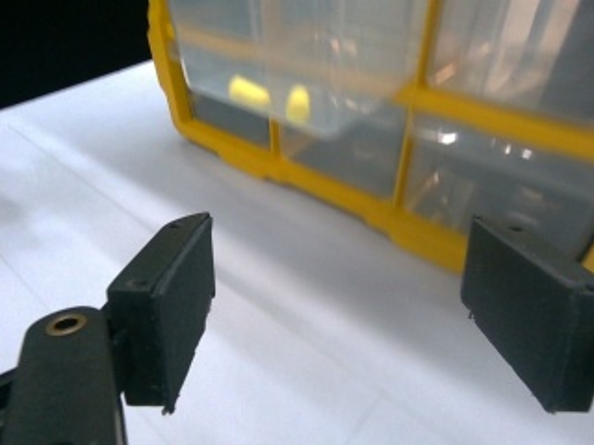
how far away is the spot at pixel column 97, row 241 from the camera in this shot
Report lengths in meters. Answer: 0.322 meters.
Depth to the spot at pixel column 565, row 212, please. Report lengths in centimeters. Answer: 22.7 centimeters.
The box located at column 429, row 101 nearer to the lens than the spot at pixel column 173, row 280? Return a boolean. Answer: False
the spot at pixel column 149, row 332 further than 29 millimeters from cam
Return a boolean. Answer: True
